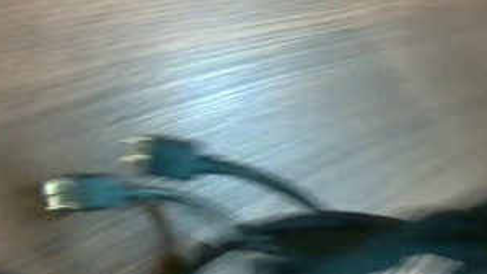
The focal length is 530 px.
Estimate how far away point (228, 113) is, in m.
0.28
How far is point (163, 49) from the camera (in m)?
0.26
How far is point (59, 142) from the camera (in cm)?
22.4
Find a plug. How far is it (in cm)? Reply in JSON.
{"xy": [165, 157], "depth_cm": 25.9}
